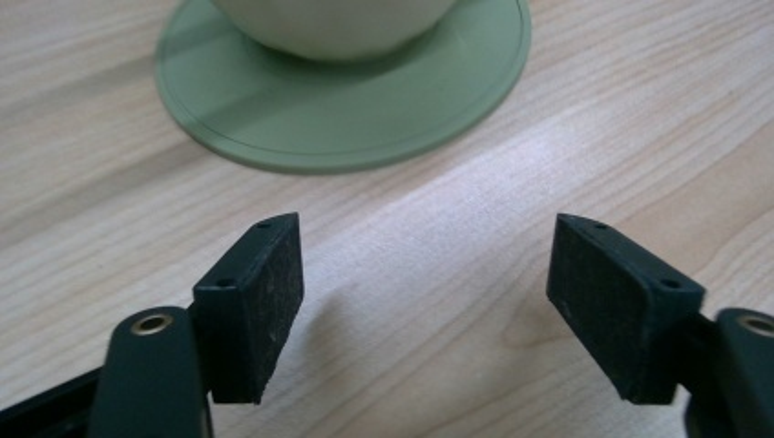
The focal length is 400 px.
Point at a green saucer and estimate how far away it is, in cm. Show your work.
Position in the image: (291, 114)
Edges: (157, 86), (512, 86)
Apparent size = 512 - 157 = 355 px
Real size ≈ 13.8 cm
Distance from the camera = focal length · real size / apparent size = 400 · 13.8 / 355 = 15.5 cm
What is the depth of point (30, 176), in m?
0.144
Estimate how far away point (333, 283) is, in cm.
11.6
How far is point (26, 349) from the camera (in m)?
0.112
